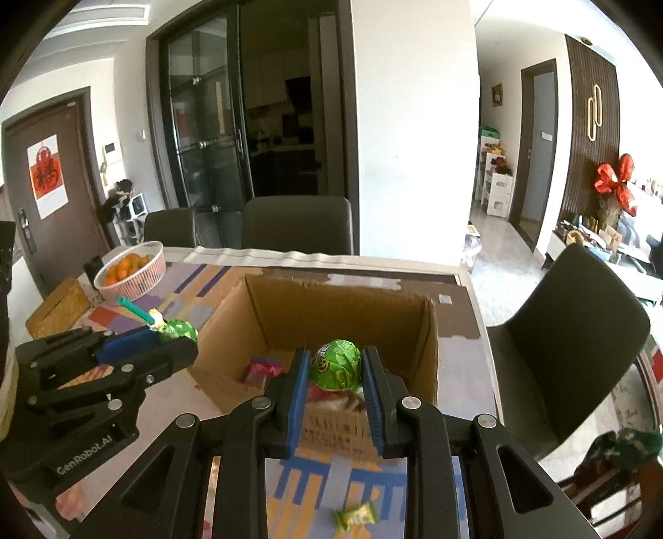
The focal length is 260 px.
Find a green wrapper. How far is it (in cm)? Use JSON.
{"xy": [335, 369], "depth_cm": 10.4}
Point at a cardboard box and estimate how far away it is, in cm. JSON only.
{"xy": [265, 317], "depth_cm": 34.9}
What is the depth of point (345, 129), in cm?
111.8
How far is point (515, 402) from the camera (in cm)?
48.7
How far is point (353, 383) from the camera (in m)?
0.105
